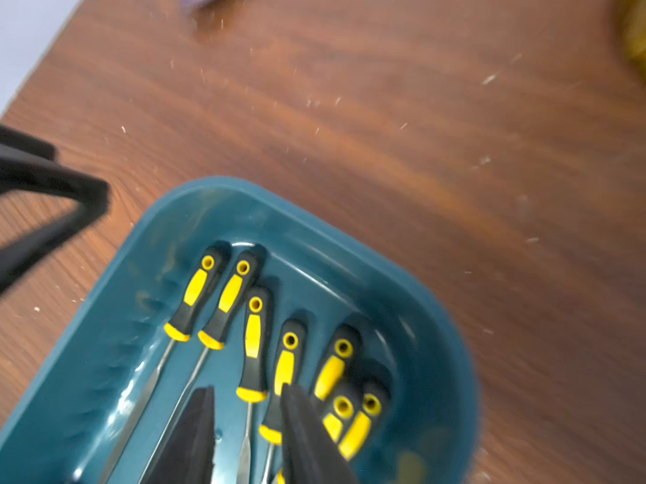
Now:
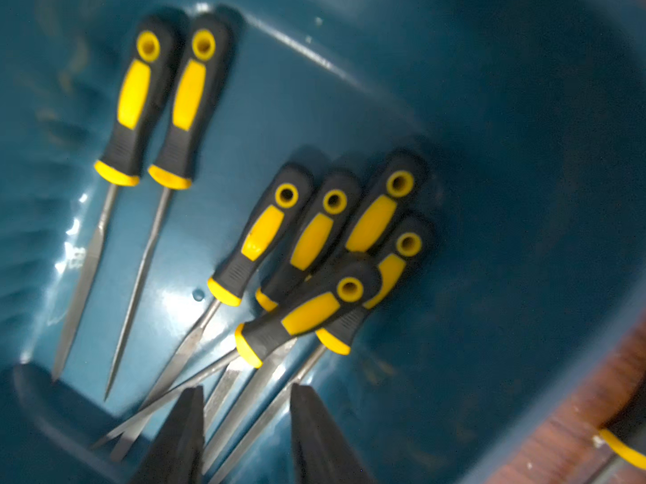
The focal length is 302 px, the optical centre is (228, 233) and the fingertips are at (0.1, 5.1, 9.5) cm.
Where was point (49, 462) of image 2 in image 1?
out of view
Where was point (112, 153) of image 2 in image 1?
[176, 319]
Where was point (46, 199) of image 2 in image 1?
[128, 345]
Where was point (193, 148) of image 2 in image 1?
[228, 324]
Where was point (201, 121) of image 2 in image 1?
[235, 308]
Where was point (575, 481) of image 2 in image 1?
out of view
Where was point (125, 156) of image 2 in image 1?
[184, 321]
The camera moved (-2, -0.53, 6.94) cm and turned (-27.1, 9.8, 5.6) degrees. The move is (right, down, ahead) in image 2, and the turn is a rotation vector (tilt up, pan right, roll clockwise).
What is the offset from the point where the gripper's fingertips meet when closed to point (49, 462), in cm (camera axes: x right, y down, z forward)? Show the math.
Match in image 1: out of view, so can't triangulate
Depth by eye ≈ 15.5 cm
Right of the camera ≈ -9.2 cm
Down from the camera ≈ 11.0 cm
From the fingertips = (right, down, depth) − fingertips = (-9.2, 11.0, 15.5) − (0.1, 5.1, 9.5) = (-9.3, 5.9, 6.0) cm
Between the fingers? no
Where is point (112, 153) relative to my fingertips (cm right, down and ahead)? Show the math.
Match in image 1: (176, 319)
Lens distortion: small, but non-square pixels can throw off triangulation
Depth by eye ≈ 12.4 cm
Right of the camera ≈ -4.8 cm
Down from the camera ≈ -3.1 cm
From the fingertips = (right, down, depth) − fingertips = (-4.8, -3.1, 12.4) − (0.1, 5.1, 9.5) = (-4.9, -8.2, 2.9) cm
Between the fingers? no
